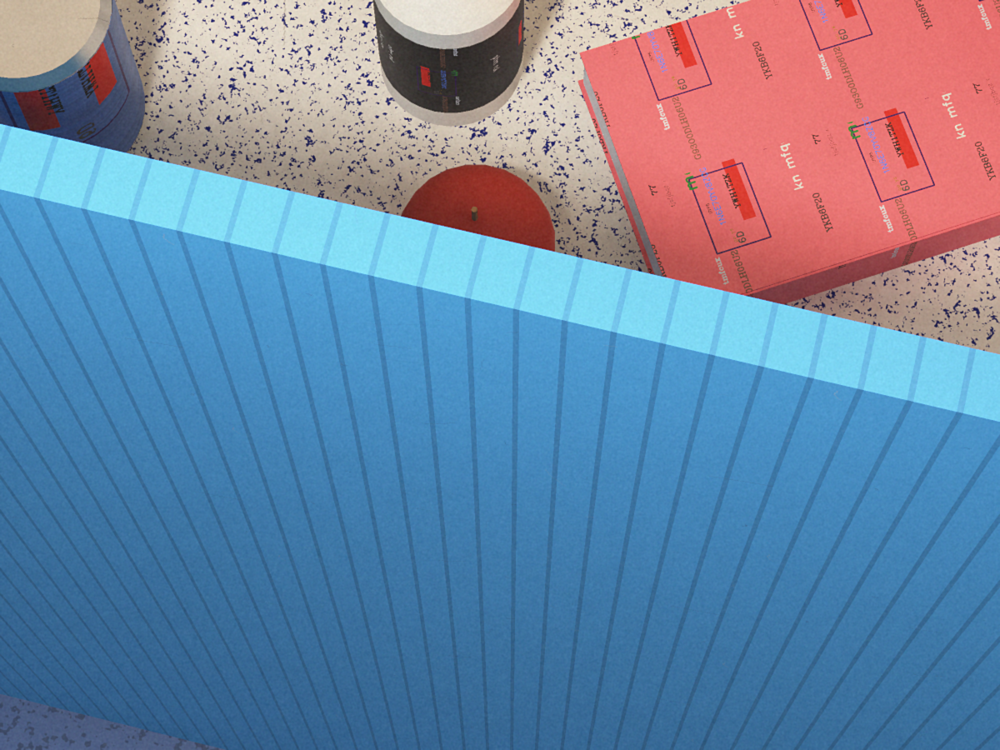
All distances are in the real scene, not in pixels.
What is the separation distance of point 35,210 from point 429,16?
1.029 feet

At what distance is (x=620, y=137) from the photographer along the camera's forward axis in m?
1.114

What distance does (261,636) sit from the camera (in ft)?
4.464

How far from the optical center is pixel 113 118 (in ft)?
3.621

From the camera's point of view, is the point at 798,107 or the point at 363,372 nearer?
the point at 363,372

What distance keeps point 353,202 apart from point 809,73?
8.15 inches

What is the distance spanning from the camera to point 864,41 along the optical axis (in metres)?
1.127

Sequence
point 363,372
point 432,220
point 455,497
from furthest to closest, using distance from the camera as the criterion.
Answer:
point 432,220
point 455,497
point 363,372

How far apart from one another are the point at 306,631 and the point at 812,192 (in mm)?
376

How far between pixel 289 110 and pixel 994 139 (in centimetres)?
31.0

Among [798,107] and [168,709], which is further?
[168,709]

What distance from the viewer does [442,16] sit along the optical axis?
41.45 inches

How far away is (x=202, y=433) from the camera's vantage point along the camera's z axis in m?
0.983

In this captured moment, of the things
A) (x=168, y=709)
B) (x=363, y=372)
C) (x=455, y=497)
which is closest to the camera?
(x=363, y=372)

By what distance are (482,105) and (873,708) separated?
0.321m

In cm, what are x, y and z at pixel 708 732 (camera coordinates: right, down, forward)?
(10.6, 18.1, 130.7)

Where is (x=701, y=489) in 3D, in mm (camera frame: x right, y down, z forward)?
(69, 39, 887)

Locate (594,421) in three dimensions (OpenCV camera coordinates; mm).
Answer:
(31, 15, 842)

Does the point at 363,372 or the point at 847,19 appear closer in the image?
the point at 363,372

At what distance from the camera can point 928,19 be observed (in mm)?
1130

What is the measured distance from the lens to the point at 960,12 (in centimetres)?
113.1

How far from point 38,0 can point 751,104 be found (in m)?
0.306

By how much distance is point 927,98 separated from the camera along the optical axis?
1.119m
